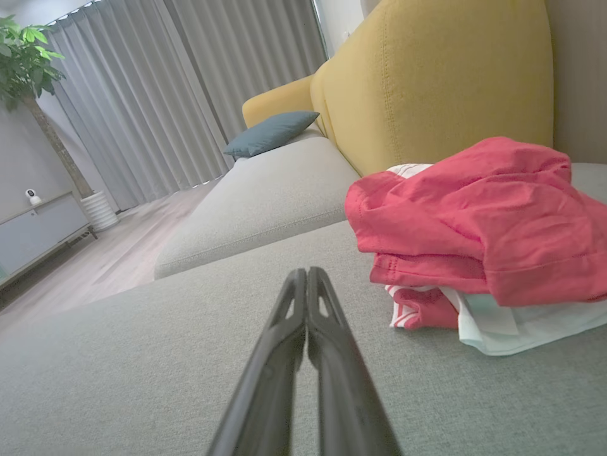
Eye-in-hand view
I need to know which of the surface at column 49, row 386 and the surface at column 159, row 31 is farther from the camera.
=> Given the surface at column 49, row 386 and the surface at column 159, row 31, the farther one from the lens is the surface at column 159, row 31.
What is the depth value of the surface at column 116, row 83 (metres)?
=> The surface at column 116, row 83 is at a depth of 3.49 m.
whats closer to the camera the surface at column 122, row 61 or the surface at column 223, row 306
=> Of the surface at column 122, row 61 and the surface at column 223, row 306, the lower depth value goes to the surface at column 223, row 306.
Which would the camera see as farther away: the surface at column 327, row 35 or the surface at column 388, row 45?
=> Seen from the camera, of the surface at column 327, row 35 and the surface at column 388, row 45 the further one is the surface at column 327, row 35.
